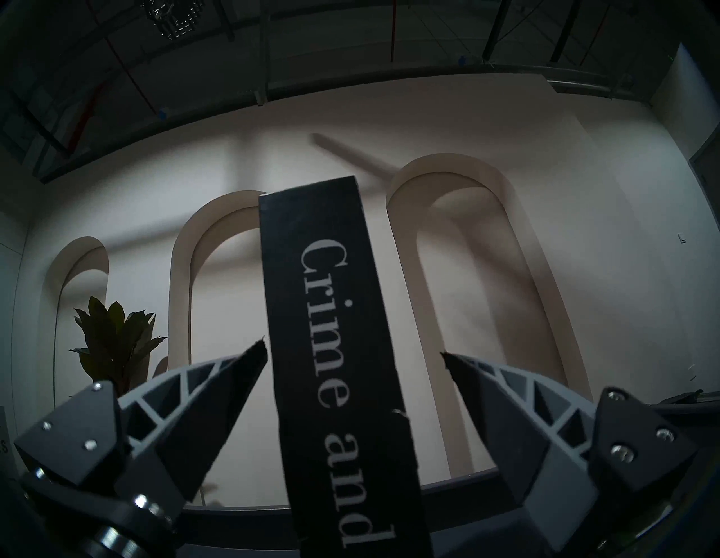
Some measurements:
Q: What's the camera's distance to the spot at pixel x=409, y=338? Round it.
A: approx. 1.3 m
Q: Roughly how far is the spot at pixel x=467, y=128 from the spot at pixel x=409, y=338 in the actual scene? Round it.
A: approx. 1.4 m
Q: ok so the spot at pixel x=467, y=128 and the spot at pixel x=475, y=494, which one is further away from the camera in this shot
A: the spot at pixel x=467, y=128
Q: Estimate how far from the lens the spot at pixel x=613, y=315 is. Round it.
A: approx. 1.3 m
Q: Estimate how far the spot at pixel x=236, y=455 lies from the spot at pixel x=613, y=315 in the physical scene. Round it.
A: approx. 2.2 m
